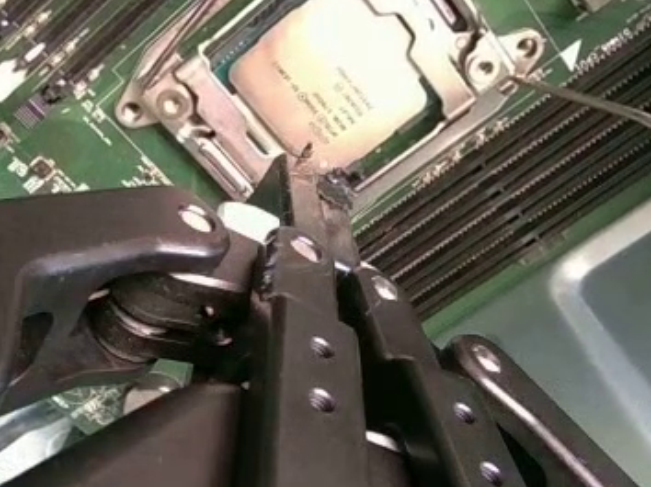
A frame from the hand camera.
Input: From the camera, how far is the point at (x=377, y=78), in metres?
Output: 0.20 m.
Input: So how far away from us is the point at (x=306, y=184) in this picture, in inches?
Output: 6 in.
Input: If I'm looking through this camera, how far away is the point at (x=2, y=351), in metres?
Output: 0.07 m.
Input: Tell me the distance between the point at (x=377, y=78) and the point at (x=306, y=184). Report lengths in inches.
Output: 2 in.
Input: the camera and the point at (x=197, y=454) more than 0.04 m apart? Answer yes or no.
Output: Yes.
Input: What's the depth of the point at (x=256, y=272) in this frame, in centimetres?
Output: 12 cm.
